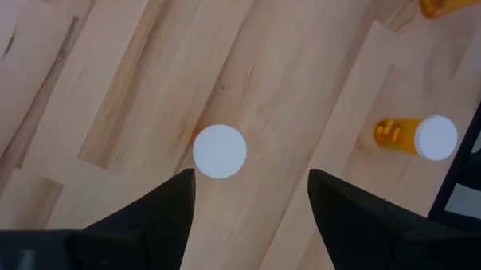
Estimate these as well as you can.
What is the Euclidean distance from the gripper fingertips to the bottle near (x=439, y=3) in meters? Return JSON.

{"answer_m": 0.345}

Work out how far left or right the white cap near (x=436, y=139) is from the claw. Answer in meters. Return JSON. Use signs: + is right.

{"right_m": 0.195}

